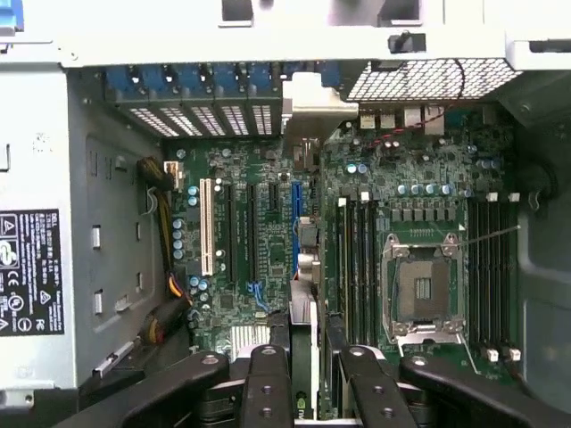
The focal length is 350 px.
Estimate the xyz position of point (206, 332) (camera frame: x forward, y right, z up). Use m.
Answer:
(0.323, -0.072, -0.105)

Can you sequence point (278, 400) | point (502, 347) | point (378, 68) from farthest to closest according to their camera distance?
point (502, 347), point (378, 68), point (278, 400)

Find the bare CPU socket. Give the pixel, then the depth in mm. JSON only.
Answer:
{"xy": [419, 287], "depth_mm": 327}

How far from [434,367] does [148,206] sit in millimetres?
247

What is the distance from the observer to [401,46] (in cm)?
17.7

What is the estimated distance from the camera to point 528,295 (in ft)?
1.046

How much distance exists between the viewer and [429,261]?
1.067 ft

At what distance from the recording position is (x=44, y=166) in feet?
0.585

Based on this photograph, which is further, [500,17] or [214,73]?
[500,17]

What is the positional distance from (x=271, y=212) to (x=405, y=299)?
0.485 feet

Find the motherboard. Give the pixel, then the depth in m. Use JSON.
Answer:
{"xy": [260, 295], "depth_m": 0.322}

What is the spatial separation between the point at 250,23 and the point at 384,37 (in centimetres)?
16.5

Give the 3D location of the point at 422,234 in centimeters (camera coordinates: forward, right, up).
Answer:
(32.7, 12.9, -1.6)

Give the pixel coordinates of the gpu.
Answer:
(303, 245)

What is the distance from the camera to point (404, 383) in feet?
0.318

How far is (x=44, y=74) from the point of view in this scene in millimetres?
178

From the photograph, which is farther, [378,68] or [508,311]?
[508,311]

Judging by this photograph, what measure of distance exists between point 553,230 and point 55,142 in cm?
36.5

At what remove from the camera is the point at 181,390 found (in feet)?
0.285

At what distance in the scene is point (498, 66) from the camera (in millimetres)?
223
